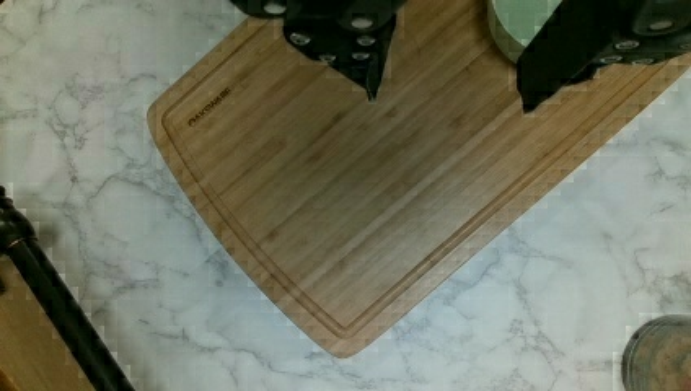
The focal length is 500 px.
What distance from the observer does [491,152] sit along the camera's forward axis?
1.425 ft

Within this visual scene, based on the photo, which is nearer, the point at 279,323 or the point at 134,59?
the point at 279,323

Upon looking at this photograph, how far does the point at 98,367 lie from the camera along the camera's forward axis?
37.2cm

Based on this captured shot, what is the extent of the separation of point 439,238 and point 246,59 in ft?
0.79

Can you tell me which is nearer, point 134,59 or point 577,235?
point 577,235

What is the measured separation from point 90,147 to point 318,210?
23.4cm

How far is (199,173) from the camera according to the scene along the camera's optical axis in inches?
17.88

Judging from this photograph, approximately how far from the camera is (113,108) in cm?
48.6

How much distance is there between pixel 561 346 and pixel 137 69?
1.514 feet

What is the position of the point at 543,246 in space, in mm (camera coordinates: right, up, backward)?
(164, -49, -435)

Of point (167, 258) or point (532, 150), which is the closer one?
point (532, 150)

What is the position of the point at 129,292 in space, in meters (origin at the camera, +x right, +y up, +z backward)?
(-0.207, -0.095, -0.468)

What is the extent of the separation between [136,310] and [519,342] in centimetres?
34.3

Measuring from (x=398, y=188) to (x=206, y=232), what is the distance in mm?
183

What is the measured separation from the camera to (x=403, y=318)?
1.446 ft

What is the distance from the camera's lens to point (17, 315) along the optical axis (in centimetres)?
40.7

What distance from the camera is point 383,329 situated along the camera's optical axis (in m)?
0.43

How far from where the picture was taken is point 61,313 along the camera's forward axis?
14.86 inches

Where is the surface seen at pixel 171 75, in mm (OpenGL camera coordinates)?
(-173, 110, -483)

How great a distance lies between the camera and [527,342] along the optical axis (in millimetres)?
428

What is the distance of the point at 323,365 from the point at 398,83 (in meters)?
0.26
